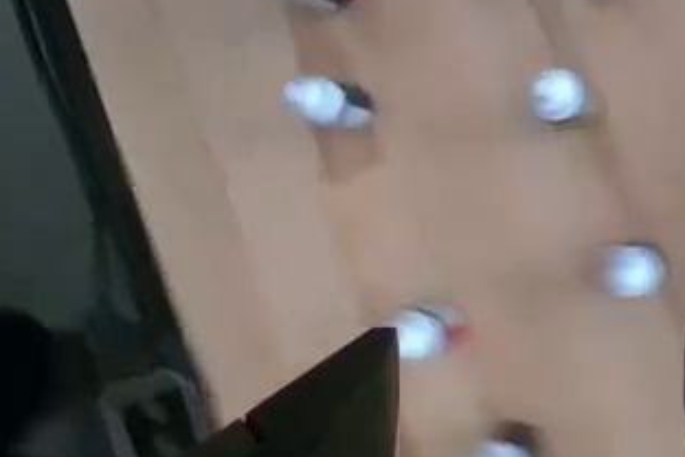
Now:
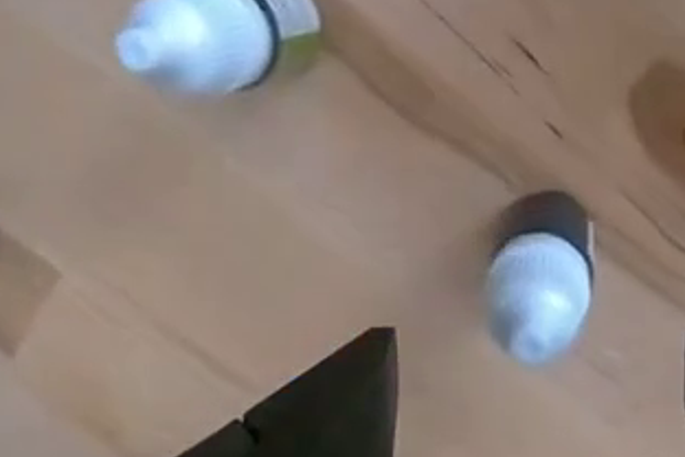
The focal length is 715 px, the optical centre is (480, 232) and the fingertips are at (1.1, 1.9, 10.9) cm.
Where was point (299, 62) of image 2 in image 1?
[577, 124]
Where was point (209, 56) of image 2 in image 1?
[564, 102]
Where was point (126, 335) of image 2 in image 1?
[395, 207]
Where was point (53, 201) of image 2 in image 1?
[410, 126]
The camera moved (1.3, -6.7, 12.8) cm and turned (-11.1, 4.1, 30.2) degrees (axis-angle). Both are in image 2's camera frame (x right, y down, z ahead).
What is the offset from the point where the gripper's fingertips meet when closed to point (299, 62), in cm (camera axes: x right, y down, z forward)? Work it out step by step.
Match in image 1: (577, 124)
Lens distortion: small
Without the rotation = (577, 124) rotated by (11.1, -4.1, -30.2) degrees = (424, -40)
Disparity in x = 424 - 299 = 125 px
Pixels from centre = 424 - 480 = -56 px
Depth = (focal length · move right - pixels from centre · move ahead) / disparity = (715 · 1.3 - (-56) · 12.8) / 125 = (929.5 - (-716.8)) / 125 = 1646.3 / 125 = 13.2 cm
Right of the camera = (x - centre x) · depth / focal length = (299 - 480) · 13.2 / 715 = -3.3 cm
Down from the camera = (y - centre y) · depth / focal length = (62 - 232) · 13.2 / 715 = -3.1 cm
Offset = (right, down, depth) - fingertips = (-3.3, -3.1, 13.2) - (1.1, 1.9, 10.9) = (-4.4, -5.0, 2.3) cm
Would closing now pinch that exact spot? no
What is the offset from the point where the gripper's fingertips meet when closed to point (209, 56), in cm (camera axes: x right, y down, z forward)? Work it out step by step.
Match in image 1: (564, 102)
Lens distortion: small
Without the rotation = (564, 102) rotated by (11.1, -4.1, -30.2) degrees = (400, -55)
Disparity in x = 400 - 209 = 191 px
Pixels from centre = 400 - 480 = -80 px
Depth = (focal length · move right - pixels from centre · move ahead) / disparity = (715 · 1.3 - (-80) · 12.8) / 191 = (929.5 - (-1024)) / 191 = 1953.5 / 191 = 10.2 cm
Right of the camera = (x - centre x) · depth / focal length = (209 - 480) · 10.2 / 715 = -3.9 cm
Down from the camera = (y - centre y) · depth / focal length = (56 - 232) · 10.2 / 715 = -2.5 cm
Offset = (right, down, depth) - fingertips = (-3.9, -2.5, 10.2) - (1.1, 1.9, 10.9) = (-5.0, -4.4, -0.7) cm
Would closing now pinch that exact spot? no
